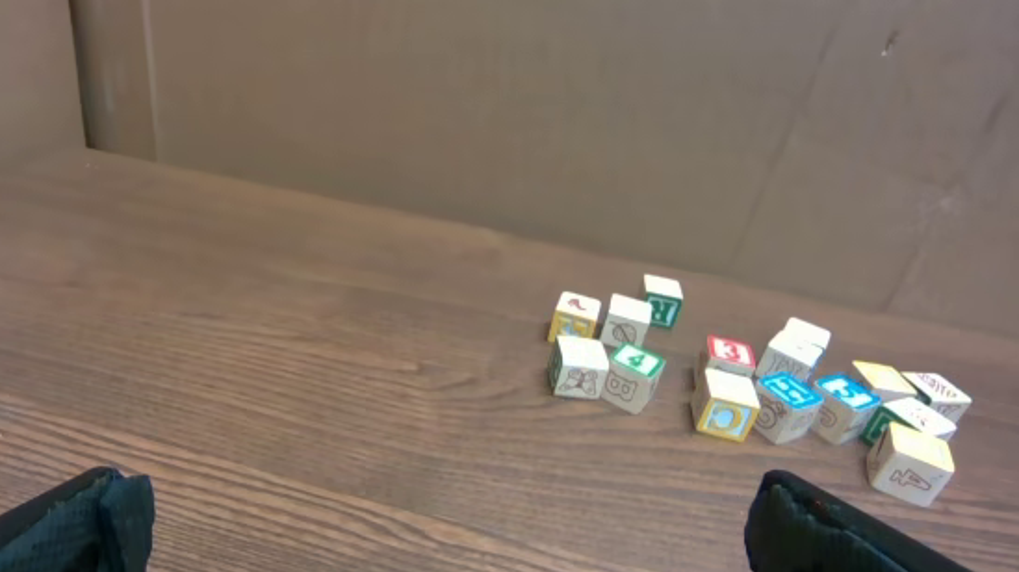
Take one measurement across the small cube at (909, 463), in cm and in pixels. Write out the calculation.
True size ~ 4.0 cm
Edges: (897, 496), (922, 433)
Size in pixels = sqrt((922 - 897)**2 + (496 - 433)**2) = 68 px
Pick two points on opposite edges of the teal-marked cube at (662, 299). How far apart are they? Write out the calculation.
True size ~ 4.1 cm
Edges: (662, 277), (662, 327)
Size in pixels = 327 - 277 = 50 px
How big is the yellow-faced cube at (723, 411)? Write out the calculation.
True size ~ 4.1 cm
Edges: (718, 435), (733, 373)
Size in pixels = sqrt((733 - 718)**2 + (435 - 373)**2) = 64 px
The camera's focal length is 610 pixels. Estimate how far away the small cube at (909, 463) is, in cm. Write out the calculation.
Distance from the camera = focal length * true size / size in pixels = 610 * 4.0 / 68 = 35.9 cm
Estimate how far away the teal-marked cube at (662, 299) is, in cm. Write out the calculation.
Distance from the camera = focal length * true size / size in pixels = 610 * 4.1 / 50 = 50.0 cm
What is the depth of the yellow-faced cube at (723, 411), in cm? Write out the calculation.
Distance from the camera = focal length * true size / size in pixels = 610 * 4.1 / 64 = 39.1 cm
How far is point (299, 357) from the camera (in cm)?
40.2
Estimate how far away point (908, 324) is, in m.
0.557
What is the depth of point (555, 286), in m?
0.537
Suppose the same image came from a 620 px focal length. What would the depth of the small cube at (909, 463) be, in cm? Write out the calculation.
Distance from the camera = focal length * true size / size in pixels = 620 * 4.0 / 68 = 36.5 cm
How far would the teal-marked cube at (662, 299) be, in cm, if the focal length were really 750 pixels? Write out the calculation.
Distance from the camera = focal length * true size / size in pixels = 750 * 4.1 / 50 = 61.5 cm
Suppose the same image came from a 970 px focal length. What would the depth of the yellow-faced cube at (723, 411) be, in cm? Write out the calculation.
Distance from the camera = focal length * true size / size in pixels = 970 * 4.1 / 64 = 62.1 cm
